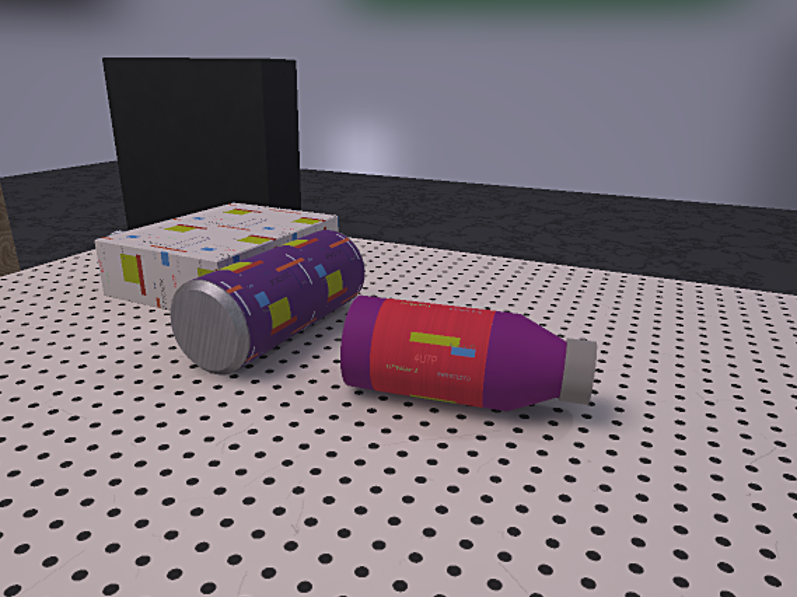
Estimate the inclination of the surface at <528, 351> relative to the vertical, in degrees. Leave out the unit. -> 38
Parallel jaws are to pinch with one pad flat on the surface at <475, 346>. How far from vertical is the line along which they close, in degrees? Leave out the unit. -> 54
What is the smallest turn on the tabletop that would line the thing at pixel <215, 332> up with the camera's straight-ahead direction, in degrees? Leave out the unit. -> 25
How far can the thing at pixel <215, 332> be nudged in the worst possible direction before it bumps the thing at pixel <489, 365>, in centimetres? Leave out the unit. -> 4.2
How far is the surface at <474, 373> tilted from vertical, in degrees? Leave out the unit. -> 7
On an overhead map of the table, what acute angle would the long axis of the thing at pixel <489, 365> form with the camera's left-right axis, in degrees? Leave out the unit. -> 15
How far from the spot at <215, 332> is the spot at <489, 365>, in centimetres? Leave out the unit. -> 14.0
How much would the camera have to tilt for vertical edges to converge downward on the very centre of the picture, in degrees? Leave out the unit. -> 70
